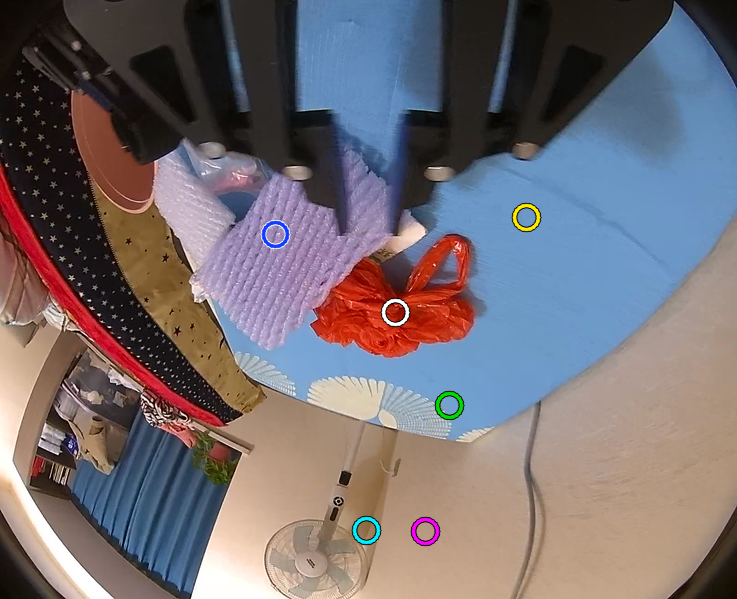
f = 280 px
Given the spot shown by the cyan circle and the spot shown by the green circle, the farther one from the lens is the spot shown by the cyan circle.
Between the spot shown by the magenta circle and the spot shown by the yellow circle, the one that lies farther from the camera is the spot shown by the magenta circle.
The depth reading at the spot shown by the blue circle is 0.17 m.
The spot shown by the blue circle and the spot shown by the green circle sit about 0.35 m from each other.
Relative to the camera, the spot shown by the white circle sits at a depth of 0.20 m.
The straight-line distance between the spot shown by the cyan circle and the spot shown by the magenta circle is 0.89 m.
